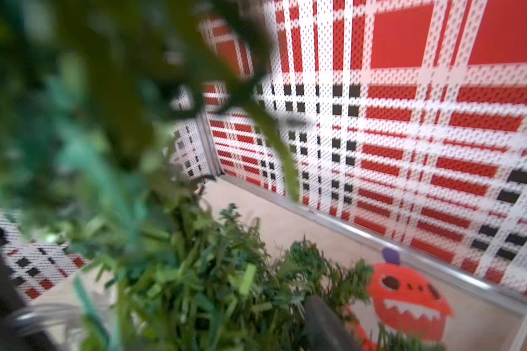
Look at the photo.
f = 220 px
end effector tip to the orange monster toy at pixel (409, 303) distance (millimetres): 296
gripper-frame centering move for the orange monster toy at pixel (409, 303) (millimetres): 213 to the right / 156 down
